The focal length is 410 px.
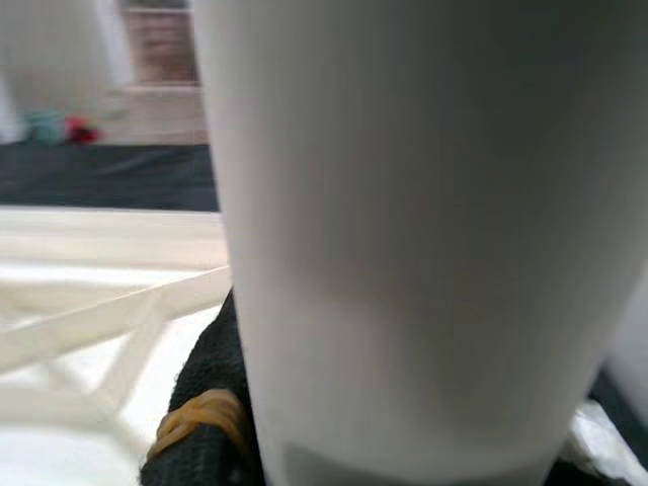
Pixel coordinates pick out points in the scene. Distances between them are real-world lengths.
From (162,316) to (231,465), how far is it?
0.255 metres

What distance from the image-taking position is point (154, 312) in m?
0.295

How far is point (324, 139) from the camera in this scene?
50mm

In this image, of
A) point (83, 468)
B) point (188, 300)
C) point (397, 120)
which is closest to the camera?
point (397, 120)

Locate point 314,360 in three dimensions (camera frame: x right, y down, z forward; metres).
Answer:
(-0.002, 0.019, 0.064)

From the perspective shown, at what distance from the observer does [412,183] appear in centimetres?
5.0

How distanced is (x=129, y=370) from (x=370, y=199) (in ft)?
0.854

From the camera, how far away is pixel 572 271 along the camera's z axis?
0.177 feet

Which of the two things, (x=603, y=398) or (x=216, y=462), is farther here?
(x=603, y=398)

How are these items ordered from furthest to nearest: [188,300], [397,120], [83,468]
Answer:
1. [188,300]
2. [83,468]
3. [397,120]

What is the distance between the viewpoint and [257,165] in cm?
5.4

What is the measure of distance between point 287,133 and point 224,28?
1.6 cm

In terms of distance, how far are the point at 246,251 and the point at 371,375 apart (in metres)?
0.027

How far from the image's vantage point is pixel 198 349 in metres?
0.081

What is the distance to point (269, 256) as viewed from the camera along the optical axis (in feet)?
0.197

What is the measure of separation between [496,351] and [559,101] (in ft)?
0.108

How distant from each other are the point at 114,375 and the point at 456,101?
267 mm

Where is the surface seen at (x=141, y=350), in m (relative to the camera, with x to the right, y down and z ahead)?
(-0.123, 0.076, 0.273)

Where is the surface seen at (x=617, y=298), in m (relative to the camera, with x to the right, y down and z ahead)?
(0.044, 0.009, 0.061)

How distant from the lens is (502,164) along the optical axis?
49 mm

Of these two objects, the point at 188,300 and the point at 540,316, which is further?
the point at 188,300

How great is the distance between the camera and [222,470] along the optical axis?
0.219ft

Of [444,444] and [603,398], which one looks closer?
[444,444]
